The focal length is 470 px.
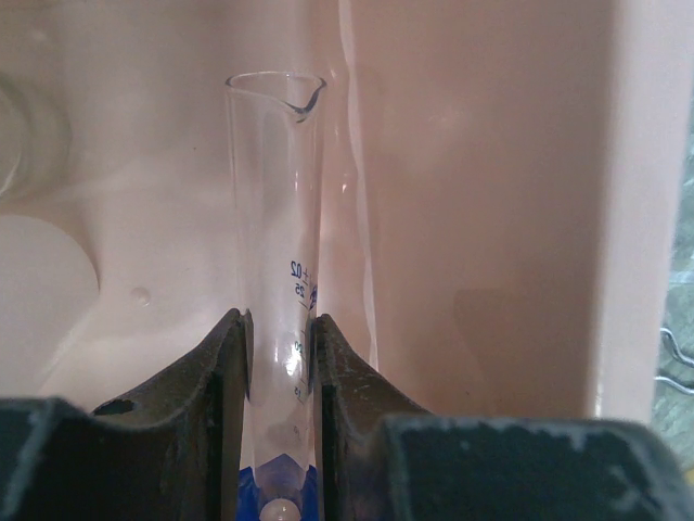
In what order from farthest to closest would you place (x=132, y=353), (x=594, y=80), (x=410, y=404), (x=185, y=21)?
(x=132, y=353) → (x=185, y=21) → (x=410, y=404) → (x=594, y=80)

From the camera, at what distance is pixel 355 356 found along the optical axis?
0.340ft

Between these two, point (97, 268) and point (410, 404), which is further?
point (97, 268)

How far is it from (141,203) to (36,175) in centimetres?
4.0

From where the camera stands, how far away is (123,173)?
17.6cm

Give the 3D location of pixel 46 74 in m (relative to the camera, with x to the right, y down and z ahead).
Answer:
(-0.109, -0.068, 0.160)

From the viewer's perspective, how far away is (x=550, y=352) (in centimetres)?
7.6

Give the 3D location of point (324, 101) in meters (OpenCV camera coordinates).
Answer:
(-0.009, -0.062, 0.182)

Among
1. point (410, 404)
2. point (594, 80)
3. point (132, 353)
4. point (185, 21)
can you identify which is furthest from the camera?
point (132, 353)

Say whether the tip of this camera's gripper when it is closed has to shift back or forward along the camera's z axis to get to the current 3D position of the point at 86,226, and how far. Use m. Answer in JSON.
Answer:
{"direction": "forward", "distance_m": 0.031}

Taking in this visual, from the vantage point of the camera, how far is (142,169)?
17.7 cm

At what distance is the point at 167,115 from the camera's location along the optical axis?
17.3cm

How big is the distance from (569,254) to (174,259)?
160 mm

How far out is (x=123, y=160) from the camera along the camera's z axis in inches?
6.88

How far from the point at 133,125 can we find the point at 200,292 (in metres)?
0.07

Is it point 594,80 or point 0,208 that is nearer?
point 594,80

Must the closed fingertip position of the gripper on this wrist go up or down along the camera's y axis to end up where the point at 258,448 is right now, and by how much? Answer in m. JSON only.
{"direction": "down", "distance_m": 0.037}

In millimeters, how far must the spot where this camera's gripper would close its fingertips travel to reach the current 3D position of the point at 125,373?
99

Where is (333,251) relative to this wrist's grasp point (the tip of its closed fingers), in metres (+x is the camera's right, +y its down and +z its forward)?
(0.014, -0.022, 0.052)

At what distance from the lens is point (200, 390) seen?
81mm

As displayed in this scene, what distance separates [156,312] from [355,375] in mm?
132

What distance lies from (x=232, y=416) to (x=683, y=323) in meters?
0.25

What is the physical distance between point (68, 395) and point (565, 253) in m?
0.21

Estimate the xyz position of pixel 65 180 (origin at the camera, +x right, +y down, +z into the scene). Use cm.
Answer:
(-10.9, -3.1, 17.2)

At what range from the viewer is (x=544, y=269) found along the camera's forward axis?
2.94 inches

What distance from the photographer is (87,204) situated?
0.579 feet

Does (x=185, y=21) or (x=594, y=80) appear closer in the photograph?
(x=594, y=80)
